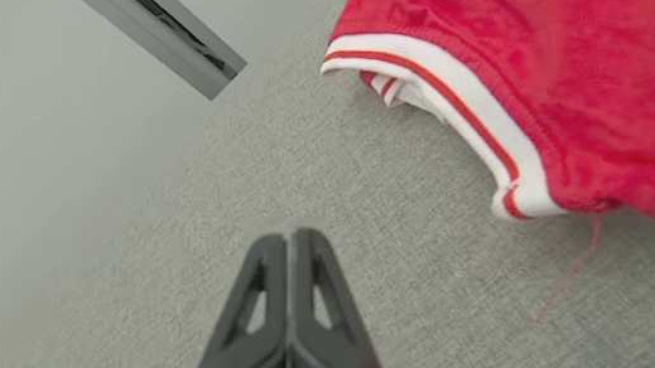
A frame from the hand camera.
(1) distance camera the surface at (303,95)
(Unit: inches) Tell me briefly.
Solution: Relative to the camera, the surface at (303,95) sits at a depth of 12.4 in.
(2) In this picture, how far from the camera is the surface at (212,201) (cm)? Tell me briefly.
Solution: The surface at (212,201) has a depth from the camera of 31.7 cm.
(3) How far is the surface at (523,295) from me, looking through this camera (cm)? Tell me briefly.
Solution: From the viewpoint of this photo, the surface at (523,295) is 18.3 cm away.
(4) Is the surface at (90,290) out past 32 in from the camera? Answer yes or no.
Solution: no
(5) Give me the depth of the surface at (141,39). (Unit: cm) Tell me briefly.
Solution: Measured from the camera, the surface at (141,39) is 57.2 cm away.
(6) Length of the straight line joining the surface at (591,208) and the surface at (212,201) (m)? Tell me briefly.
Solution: Going straight from the surface at (591,208) to the surface at (212,201) covers 0.210 m.
